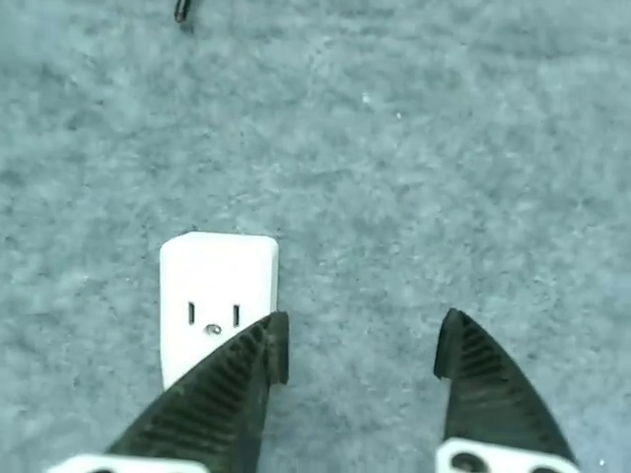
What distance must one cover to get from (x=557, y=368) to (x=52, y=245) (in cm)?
16.3

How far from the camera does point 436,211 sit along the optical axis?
0.448 feet

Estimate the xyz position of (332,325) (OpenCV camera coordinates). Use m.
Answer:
(0.002, 0.028, 0.141)

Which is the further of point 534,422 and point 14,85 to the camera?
point 14,85

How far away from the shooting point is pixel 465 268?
0.456 ft

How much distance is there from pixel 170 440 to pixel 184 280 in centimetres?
5.6

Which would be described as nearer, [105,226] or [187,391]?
[187,391]

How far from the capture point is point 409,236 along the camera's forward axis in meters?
0.137

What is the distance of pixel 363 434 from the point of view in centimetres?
14.6

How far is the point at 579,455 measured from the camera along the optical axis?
14.7 cm

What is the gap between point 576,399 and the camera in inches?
5.70

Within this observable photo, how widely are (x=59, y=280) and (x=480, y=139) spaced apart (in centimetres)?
13.6

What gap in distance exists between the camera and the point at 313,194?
0.135m

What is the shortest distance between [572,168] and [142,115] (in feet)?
0.427

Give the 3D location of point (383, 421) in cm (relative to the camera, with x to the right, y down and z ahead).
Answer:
(1.8, 6.0, 14.6)

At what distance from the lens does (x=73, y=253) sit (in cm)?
13.7

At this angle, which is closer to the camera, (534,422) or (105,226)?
(534,422)
